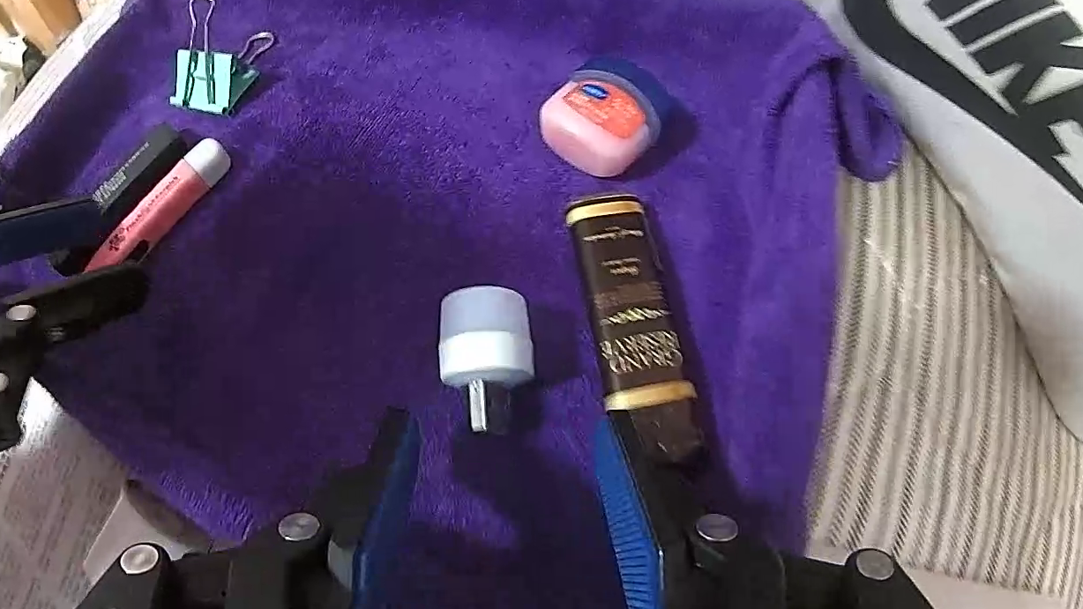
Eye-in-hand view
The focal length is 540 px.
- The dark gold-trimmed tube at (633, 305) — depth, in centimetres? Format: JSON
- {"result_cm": 13.9}
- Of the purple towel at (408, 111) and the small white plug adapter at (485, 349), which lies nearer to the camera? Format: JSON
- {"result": "small white plug adapter"}
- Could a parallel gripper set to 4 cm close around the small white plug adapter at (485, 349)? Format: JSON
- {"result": true}
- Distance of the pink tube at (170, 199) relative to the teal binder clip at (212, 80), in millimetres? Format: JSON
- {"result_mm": 62}
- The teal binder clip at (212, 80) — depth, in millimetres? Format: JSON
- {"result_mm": 197}
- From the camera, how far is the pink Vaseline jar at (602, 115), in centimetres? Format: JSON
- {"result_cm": 15.8}
